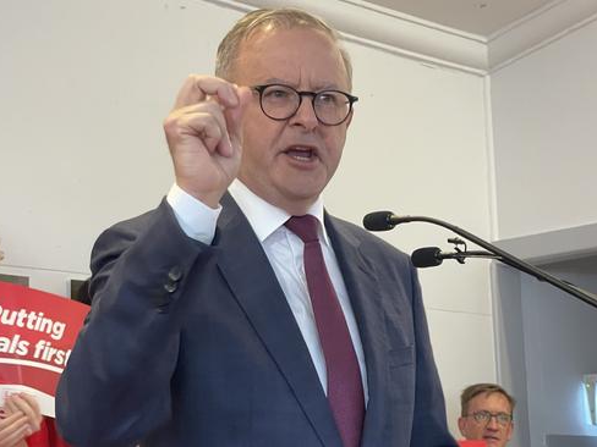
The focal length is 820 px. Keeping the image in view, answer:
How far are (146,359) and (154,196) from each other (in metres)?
2.52

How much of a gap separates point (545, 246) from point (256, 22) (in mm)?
3123

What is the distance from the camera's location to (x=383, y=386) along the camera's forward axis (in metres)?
1.12

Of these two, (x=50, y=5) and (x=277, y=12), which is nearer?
(x=277, y=12)

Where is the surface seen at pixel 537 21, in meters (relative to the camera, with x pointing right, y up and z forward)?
(1.22, 1.04, 4.23)

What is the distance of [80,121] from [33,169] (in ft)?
0.93

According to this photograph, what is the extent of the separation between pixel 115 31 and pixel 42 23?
311 millimetres

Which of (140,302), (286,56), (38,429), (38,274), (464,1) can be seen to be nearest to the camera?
(140,302)

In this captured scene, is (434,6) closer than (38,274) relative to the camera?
No

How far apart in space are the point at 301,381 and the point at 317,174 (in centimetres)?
32

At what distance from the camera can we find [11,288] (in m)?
2.23

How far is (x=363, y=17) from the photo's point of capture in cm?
412

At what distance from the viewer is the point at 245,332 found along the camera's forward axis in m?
1.05

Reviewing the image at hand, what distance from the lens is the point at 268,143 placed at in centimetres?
121

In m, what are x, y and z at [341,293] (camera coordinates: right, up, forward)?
(0.07, -0.11, 1.23)

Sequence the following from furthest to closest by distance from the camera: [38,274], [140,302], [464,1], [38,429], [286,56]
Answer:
1. [464,1]
2. [38,274]
3. [38,429]
4. [286,56]
5. [140,302]

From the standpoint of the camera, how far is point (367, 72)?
164 inches

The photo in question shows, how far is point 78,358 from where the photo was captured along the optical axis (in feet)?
3.03

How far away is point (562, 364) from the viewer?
4433 mm

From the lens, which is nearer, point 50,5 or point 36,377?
point 36,377

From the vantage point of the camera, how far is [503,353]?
4.27 meters

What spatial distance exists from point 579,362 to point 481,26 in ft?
6.25

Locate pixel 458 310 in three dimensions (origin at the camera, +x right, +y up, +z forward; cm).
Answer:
(82, -45, 421)
